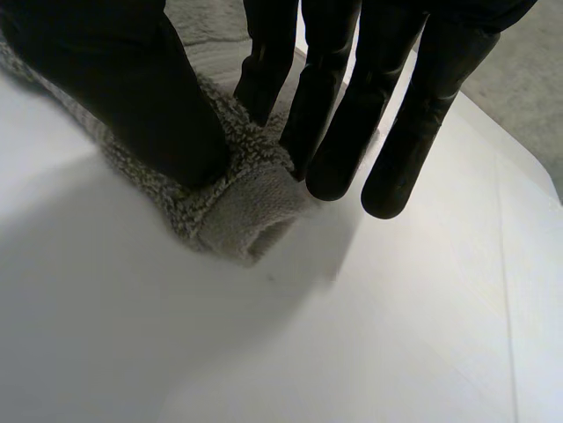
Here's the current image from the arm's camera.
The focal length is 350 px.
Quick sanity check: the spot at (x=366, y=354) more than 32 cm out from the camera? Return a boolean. False
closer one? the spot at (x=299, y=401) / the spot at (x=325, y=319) The spot at (x=299, y=401)
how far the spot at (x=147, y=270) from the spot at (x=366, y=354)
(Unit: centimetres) 8.4 cm
